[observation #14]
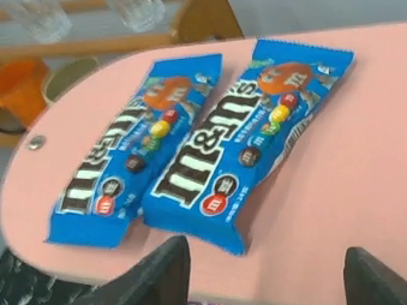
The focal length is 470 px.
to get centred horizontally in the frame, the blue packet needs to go right.
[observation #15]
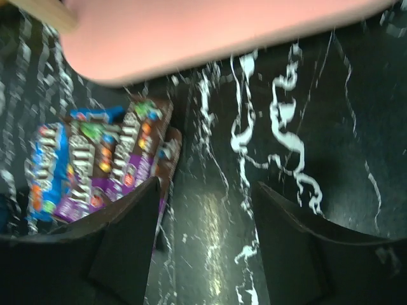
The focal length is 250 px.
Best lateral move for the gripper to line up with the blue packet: left.
